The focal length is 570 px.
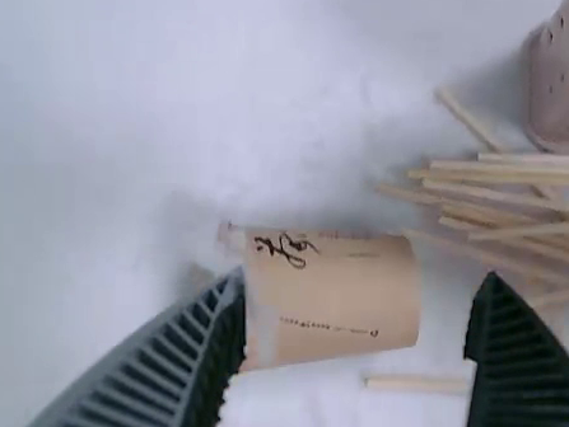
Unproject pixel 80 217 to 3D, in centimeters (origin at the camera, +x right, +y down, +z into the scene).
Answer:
(-11.5, 0.2, 32.4)

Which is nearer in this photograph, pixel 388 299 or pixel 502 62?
pixel 388 299

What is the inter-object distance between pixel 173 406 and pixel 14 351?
0.882ft

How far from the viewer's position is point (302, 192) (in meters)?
0.307

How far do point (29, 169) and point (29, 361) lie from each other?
0.353 feet

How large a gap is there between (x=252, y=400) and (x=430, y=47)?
20.8 centimetres

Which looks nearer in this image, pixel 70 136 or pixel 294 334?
pixel 294 334

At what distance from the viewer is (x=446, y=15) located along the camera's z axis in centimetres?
30.7

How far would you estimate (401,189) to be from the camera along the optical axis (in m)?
0.299

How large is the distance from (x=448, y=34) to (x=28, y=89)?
0.244 metres

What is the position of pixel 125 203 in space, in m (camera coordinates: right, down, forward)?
(-0.089, -0.005, 0.321)

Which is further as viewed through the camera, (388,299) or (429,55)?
(429,55)

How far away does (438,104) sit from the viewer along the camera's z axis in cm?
30.2

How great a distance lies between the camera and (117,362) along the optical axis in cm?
9.9

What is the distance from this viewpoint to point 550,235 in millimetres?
285

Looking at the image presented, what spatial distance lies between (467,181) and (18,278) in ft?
0.823

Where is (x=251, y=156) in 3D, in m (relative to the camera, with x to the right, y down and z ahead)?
(-0.018, -0.031, 0.314)

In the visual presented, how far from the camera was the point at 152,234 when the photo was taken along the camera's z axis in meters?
0.317

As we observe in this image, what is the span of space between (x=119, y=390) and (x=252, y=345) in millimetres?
145

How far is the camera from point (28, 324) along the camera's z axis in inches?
12.69

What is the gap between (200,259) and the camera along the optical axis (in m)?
0.312
